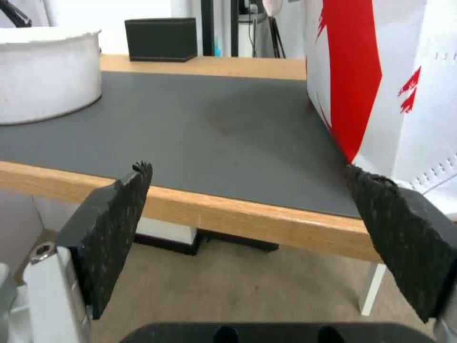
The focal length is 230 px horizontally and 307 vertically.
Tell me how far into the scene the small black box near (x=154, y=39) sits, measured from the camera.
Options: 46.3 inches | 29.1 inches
29.1 inches
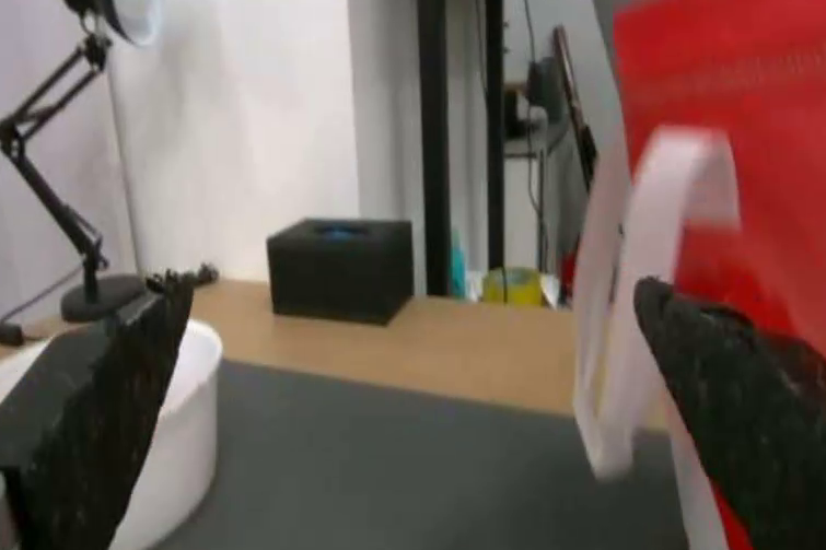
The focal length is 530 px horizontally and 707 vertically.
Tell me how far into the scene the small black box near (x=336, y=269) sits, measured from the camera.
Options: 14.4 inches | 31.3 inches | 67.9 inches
31.3 inches
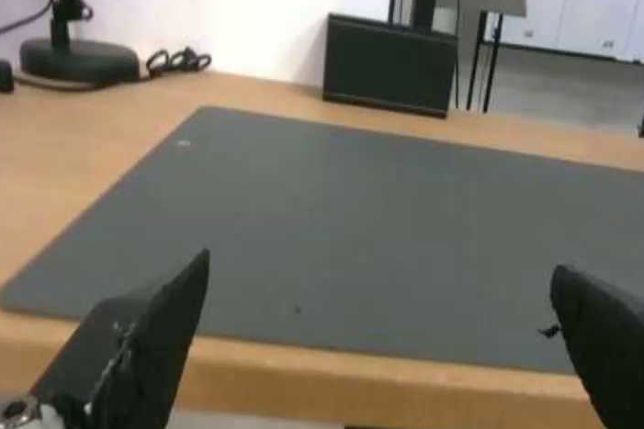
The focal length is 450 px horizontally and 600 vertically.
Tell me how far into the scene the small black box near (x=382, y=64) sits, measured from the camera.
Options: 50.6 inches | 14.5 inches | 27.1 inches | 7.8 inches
27.1 inches
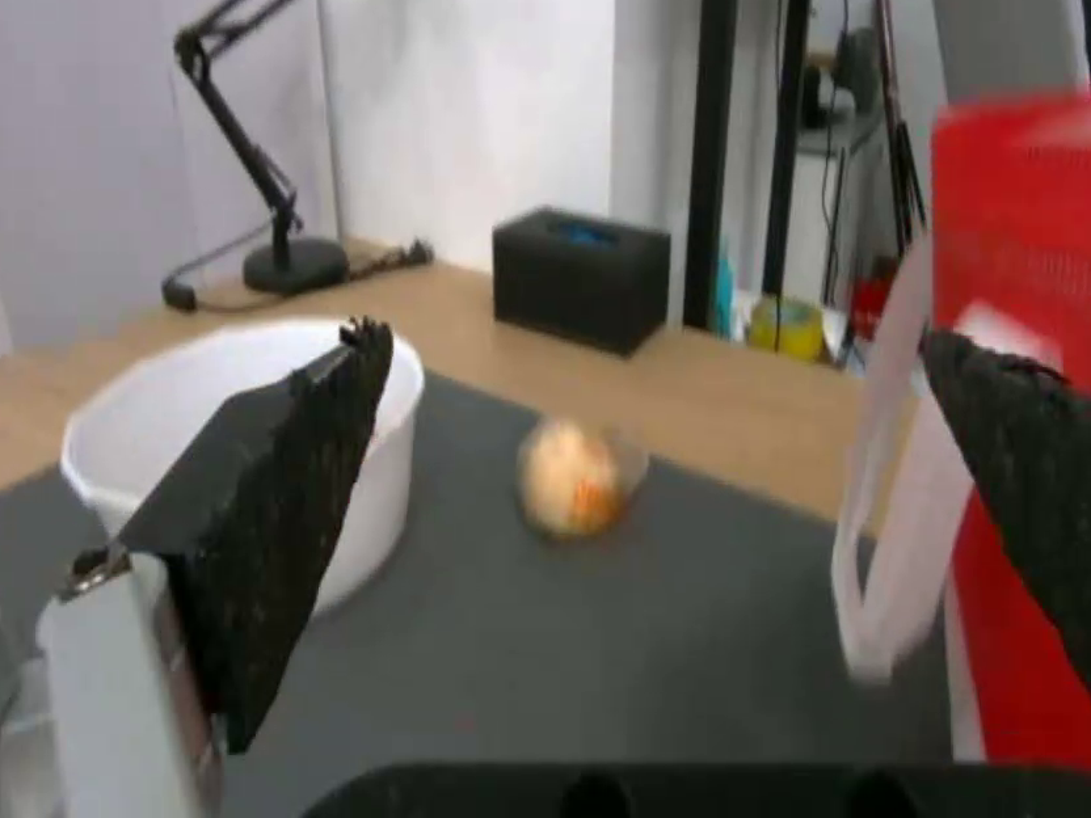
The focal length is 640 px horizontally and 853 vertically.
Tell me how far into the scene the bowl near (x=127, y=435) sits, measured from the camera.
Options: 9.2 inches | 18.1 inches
18.1 inches
